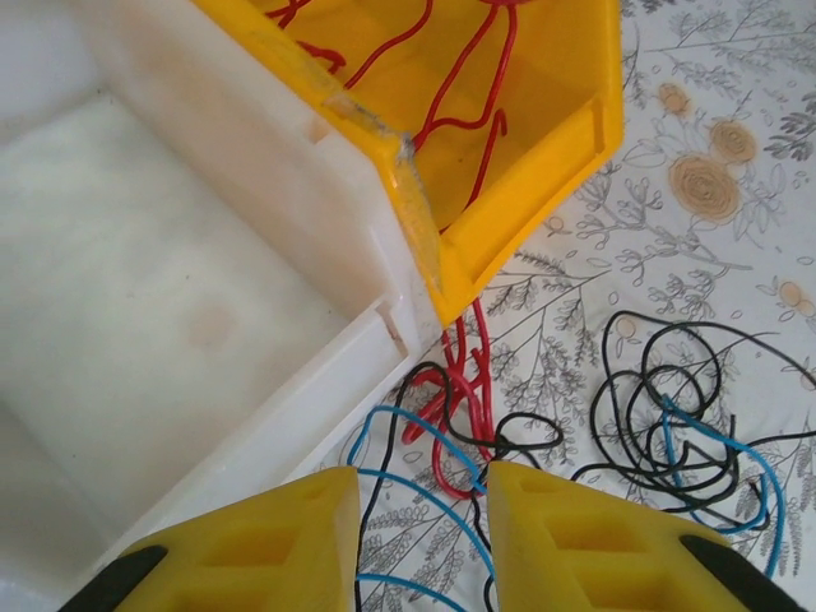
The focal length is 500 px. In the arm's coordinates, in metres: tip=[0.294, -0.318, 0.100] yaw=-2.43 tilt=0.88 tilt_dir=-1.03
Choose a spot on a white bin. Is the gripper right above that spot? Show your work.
White bin: pixel (194, 349)
Where the gripper would land: (373, 503)
Offset right in the picture ≈ -0.064 m
Offset up in the picture ≈ 0.050 m
Picture right, in the arm's axes = (cos(yaw), sin(yaw)) = (cos(-2.43), sin(-2.43)) = (-0.757, -0.653)
Picture up, in the arm's axes = (-sin(yaw), cos(yaw)) = (0.653, -0.757)
Move = offset right × picture right + offset up × picture up = -0.064 × (-0.757, -0.653) + 0.050 × (0.653, -0.757) = (0.081, 0.004) m
Goal = tip + move = (0.294, -0.318) + (0.081, 0.004) = (0.375, -0.314) m
Length of the move = √(0.081² + 0.004²) = 0.081 m
Lined up (within 0.02 m)? 0.081 ≥ 0.02, so no
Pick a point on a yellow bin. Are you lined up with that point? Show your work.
Yellow bin: pixel (559, 101)
Where the gripper would land: (373, 503)
Offset right in the picture ≈ 0.070 m
Offset up in the picture ≈ 0.153 m
Picture right, in the arm's axes = (cos(yaw), sin(yaw)) = (cos(-2.43), sin(-2.43)) = (-0.757, -0.653)
Picture up, in the arm's axes = (-sin(yaw), cos(yaw)) = (0.653, -0.757)
Move = offset right × picture right + offset up × picture up = 0.070 × (-0.757, -0.653) + 0.153 × (0.653, -0.757) = (0.047, -0.162) m
Goal = tip + move = (0.294, -0.318) + (0.047, -0.162) = (0.341, -0.480) m
Length of the move = √(0.047² + (-0.162)²) = 0.169 m
Lined up (within 0.02 m)? 0.169 ≥ 0.02, so no
